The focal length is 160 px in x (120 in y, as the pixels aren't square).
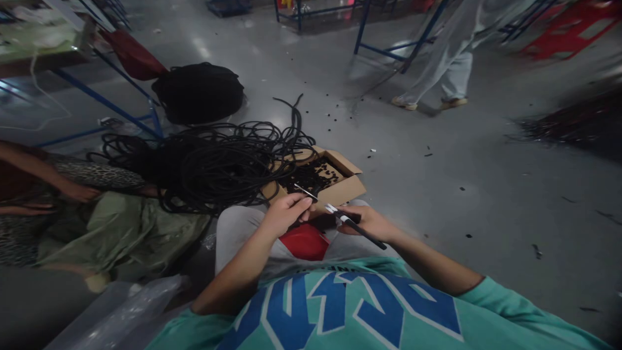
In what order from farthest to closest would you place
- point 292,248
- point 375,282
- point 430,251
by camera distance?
point 292,248, point 430,251, point 375,282

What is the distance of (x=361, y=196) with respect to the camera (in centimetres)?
103.3

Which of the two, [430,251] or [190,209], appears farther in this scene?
[190,209]

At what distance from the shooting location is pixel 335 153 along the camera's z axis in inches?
43.69

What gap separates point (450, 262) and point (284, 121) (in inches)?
58.58

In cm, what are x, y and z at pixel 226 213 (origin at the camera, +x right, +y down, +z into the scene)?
(-24.7, 14.8, 44.4)

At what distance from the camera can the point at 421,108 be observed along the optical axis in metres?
1.508

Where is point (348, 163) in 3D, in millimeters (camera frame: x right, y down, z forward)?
(251, -102, 1081)

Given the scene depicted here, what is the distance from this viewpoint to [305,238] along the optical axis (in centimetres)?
48.0

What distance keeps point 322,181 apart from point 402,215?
1.915ft

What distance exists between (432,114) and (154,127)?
2.432 m

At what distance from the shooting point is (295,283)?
0.191 m

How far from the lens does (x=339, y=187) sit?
3.269 feet

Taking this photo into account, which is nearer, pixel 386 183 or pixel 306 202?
pixel 306 202

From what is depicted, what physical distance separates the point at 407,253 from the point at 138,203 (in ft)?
3.795

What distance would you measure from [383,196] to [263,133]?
1.140 meters

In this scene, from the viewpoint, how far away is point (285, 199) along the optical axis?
0.855ft

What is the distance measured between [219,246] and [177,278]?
10.3 cm

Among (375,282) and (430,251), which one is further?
(430,251)

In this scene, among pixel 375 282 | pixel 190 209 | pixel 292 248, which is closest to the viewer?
pixel 375 282

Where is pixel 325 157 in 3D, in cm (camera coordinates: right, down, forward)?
(10.0, -16.3, 114.9)

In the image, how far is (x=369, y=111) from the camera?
1.481 metres

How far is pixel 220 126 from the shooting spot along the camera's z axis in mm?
1437
